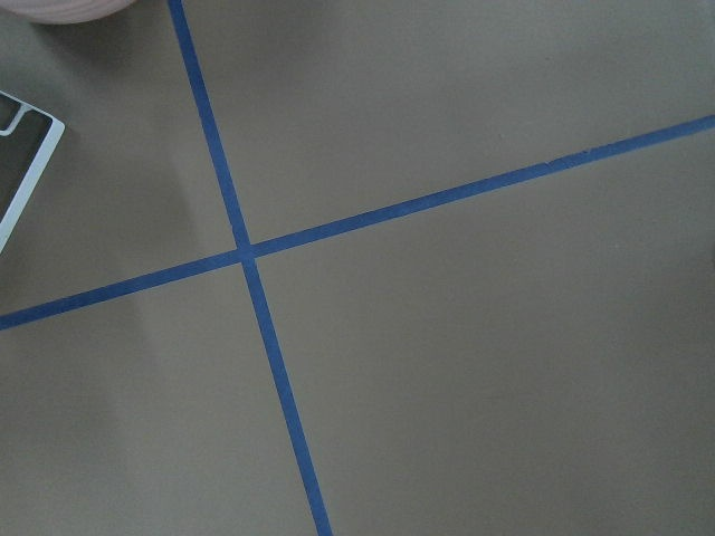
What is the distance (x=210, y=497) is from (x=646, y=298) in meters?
0.35

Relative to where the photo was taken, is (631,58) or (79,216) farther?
(631,58)

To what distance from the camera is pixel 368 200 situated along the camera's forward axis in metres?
0.38

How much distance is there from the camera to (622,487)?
388mm

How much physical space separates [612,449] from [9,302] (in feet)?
1.48

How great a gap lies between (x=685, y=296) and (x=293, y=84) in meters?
0.34

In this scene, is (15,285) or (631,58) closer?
(15,285)

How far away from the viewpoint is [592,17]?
0.40 meters

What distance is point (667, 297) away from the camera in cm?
39.6

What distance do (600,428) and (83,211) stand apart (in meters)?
0.41

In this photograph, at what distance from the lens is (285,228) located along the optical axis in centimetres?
37.9

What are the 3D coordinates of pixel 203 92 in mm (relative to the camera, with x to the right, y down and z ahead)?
(-113, -131, 379)

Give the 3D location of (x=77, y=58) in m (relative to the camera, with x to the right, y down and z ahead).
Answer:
(-0.203, -0.154, 0.375)

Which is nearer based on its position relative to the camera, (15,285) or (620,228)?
(15,285)

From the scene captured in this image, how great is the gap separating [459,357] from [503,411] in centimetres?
5.1

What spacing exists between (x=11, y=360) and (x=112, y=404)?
0.250 ft

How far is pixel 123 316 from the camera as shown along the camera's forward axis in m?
0.37

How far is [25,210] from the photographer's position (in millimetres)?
368

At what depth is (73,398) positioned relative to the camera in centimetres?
36.4

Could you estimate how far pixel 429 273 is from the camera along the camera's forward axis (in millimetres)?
385

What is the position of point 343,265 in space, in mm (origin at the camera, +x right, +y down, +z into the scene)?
(-11, -4, 381)
